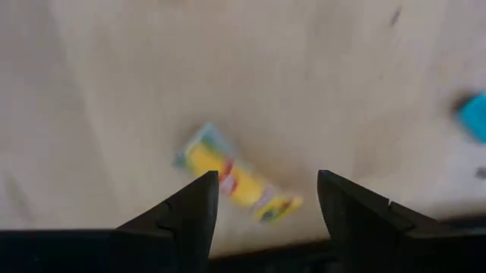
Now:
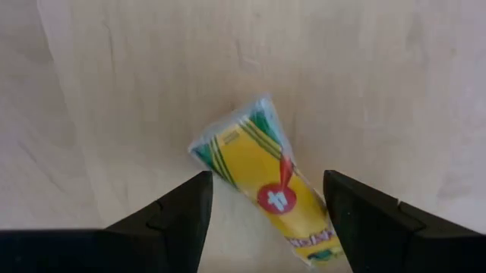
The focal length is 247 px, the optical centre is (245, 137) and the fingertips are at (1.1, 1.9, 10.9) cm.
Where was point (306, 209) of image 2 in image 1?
[247, 186]
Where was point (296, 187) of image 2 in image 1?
[238, 174]
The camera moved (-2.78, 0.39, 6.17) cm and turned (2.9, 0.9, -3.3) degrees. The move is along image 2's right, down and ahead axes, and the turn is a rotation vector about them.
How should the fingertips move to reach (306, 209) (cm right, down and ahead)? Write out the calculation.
Match in image 1: (247, 186)
Lens distortion: small
Without the rotation = (247, 186) rotated by (-2.9, -0.9, 3.3) degrees = (240, 199)
Shift in x = 240 − 306 = -66 px
Pixels from centre = 240 − 245 = -5 px
Depth = (focal length × move right − pixels from centre × move ahead) / shift = (247 × (-2.78) − (-5) × 6.17) / (-66) = (-686.66 − (-30.85)) / (-66) = -655.81 / (-66) = 9.9 cm
Right of the camera = (x − centre x) × depth / focal length = (306 − 245) × 9.9 / 247 = 2.4 cm
Down from the camera = (y − centre y) × depth / focal length = (209 − 137) × 9.9 / 247 = 2.9 cm
From the fingertips = (right, down, depth) − fingertips = (2.4, 2.9, 9.9) − (1.1, 1.9, 10.9) = (1.3, 1.0, -1.0) cm
Between the fingers? yes
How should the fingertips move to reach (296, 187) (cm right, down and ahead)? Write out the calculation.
Match in image 1: (238, 174)
Lens distortion: small
Without the rotation = (238, 174) rotated by (-2.9, -0.9, 3.3) degrees = (232, 186)
Shift in x = 232 − 296 = -64 px
Pixels from centre = 232 − 245 = -13 px
Depth = (focal length × move right − pixels from centre × move ahead) / shift = (247 × (-2.78) − (-13) × 6.17) / (-64) = (-686.66 − (-80.21)) / (-64) = -606.45 / (-64) = 9.5 cm
Right of the camera = (x − centre x) × depth / focal length = (296 − 245) × 9.5 / 247 = 2.0 cm
Down from the camera = (y − centre y) × depth / focal length = (187 − 137) × 9.5 / 247 = 1.9 cm
From the fingertips = (right, down, depth) − fingertips = (2.0, 1.9, 9.5) − (1.1, 1.9, 10.9) = (0.9, 0.0, -1.4) cm
Between the fingers? yes
